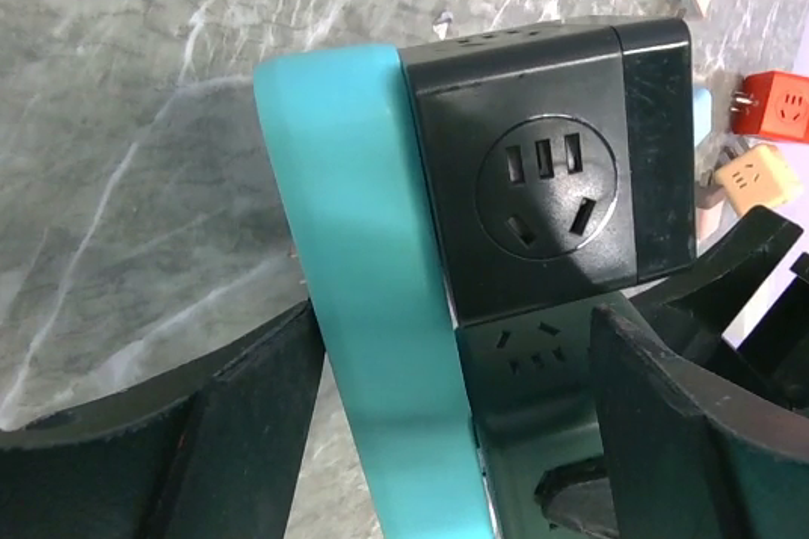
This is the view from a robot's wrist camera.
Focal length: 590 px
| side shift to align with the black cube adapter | 1.9 cm to the right |
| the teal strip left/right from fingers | 2.0 cm to the left |
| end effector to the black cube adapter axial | 1.0 cm |
